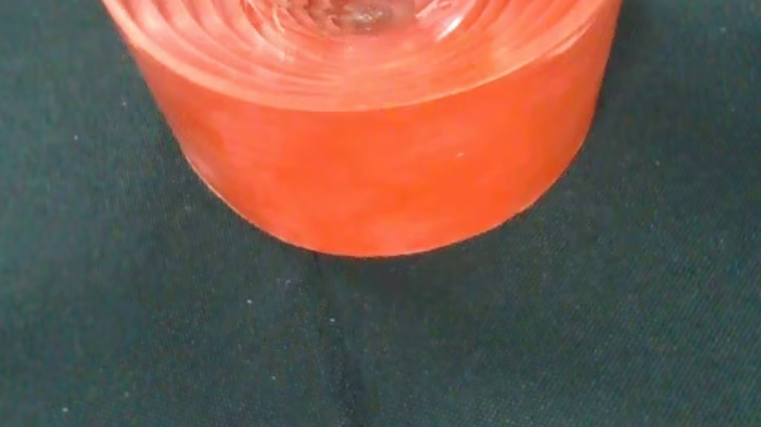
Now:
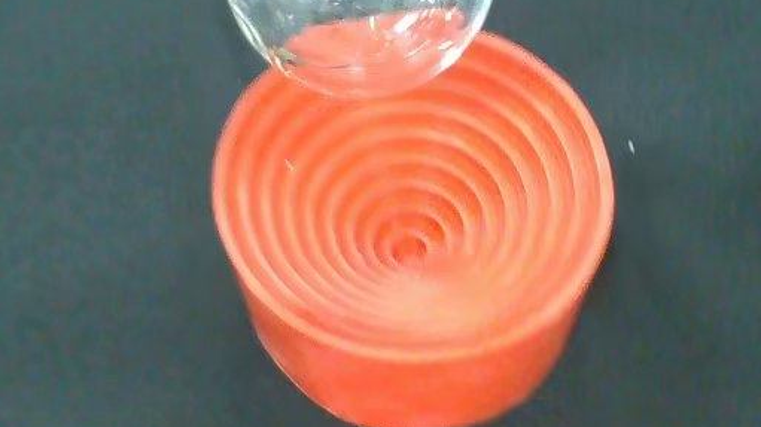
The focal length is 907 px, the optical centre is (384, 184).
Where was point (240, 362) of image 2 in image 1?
[157, 184]
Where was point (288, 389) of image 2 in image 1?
[221, 212]
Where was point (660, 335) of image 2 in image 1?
[710, 114]
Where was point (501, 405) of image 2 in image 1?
[503, 207]
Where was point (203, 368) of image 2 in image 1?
[108, 194]
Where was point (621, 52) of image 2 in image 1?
out of view
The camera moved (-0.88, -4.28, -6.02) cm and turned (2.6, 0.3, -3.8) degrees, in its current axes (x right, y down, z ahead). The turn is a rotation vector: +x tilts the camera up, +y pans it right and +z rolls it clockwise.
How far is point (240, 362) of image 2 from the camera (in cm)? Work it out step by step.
Match in image 1: (157, 184)
Lens distortion: small
Corrected for the turn = (157, 184) rotated by (-2.6, -0.3, 3.8) degrees = (151, 210)
Disparity in y = 210 - 362 = -152 px
Pixels from centre = 210 - 184 = 26 px
Depth = (focal length · move down - pixels from centre · move ahead) / disparity = (907 · (-4.28) - 26 · (-6.02)) / (-152) = (-3881.96 - (-156.52)) / (-152) = -3725.44 / (-152) = 24.5 cm
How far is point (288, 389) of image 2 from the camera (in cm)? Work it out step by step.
Match in image 1: (221, 212)
Lens distortion: small
Corrected for the turn = (221, 212) rotated by (-2.6, -0.3, 3.8) degrees = (213, 242)
Disparity in y = 242 - 389 = -147 px
Pixels from centre = 242 - 184 = 58 px
Depth = (focal length · move down - pixels from centre · move ahead) / disparity = (907 · (-4.28) - 58 · (-6.02)) / (-147) = (-3881.96 - (-349.16)) / (-147) = -3532.8 / (-147) = 24.0 cm
